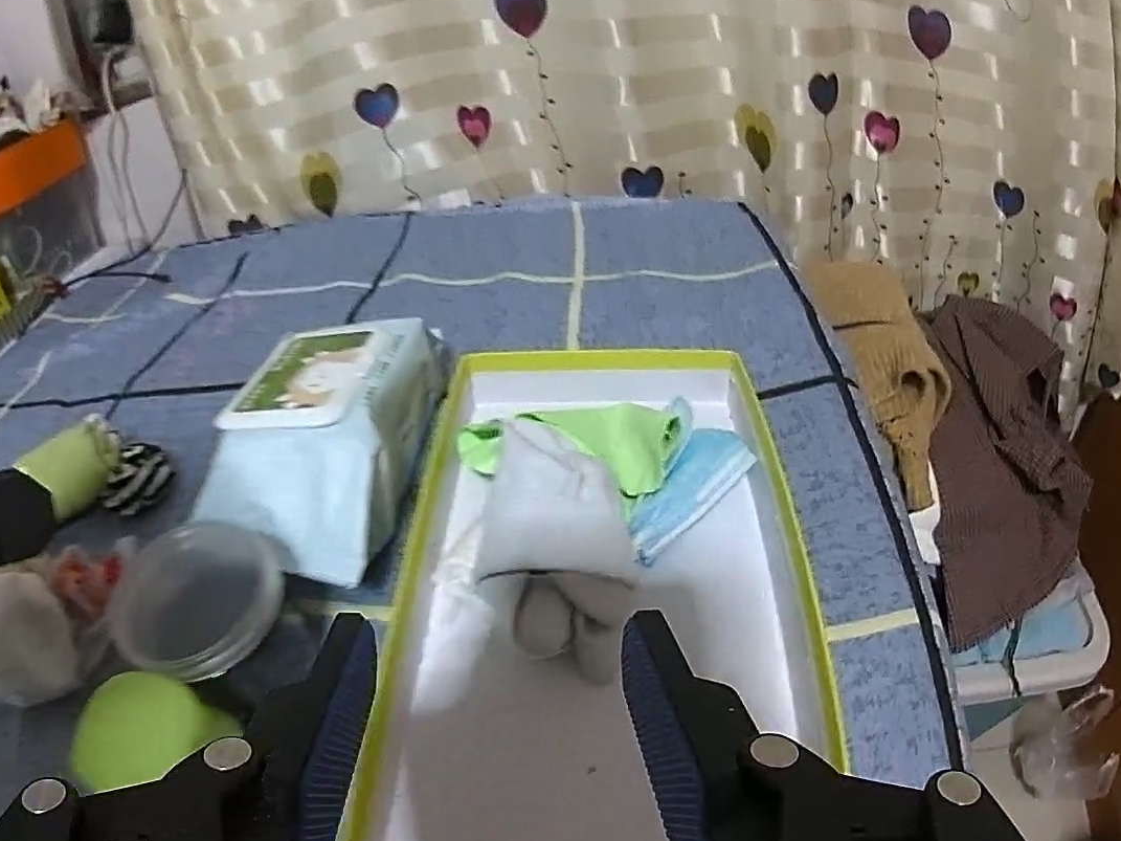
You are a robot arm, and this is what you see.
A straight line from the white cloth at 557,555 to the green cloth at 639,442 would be 0.07m long.
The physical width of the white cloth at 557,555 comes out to 0.06m.
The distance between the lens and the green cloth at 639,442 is 0.26m.
